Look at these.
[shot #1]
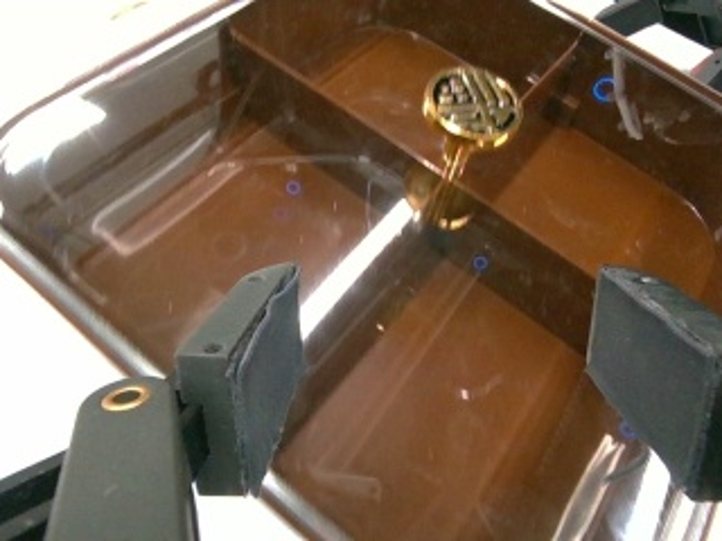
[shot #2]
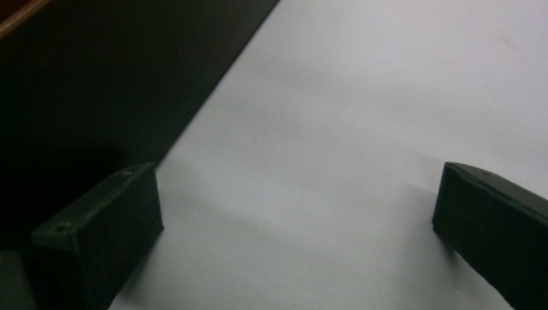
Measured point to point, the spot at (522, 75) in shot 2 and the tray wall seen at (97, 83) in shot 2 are 18.6 centimetres apart.
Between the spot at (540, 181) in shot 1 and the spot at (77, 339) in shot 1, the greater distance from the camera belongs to the spot at (540, 181) in shot 1.
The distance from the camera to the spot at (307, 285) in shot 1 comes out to 21.8 centimetres.
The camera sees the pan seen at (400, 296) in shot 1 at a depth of 21.8 centimetres.
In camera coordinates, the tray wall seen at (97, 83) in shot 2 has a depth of 8.2 centimetres.
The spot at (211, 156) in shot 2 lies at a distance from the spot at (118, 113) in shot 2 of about 4.3 centimetres.
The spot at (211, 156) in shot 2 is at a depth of 12.5 centimetres.
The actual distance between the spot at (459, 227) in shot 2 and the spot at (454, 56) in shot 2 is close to 10.5 centimetres.
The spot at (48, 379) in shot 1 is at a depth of 19.8 centimetres.
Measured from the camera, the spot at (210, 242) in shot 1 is 22.6 centimetres away.
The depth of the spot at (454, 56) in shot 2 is 14.7 centimetres.
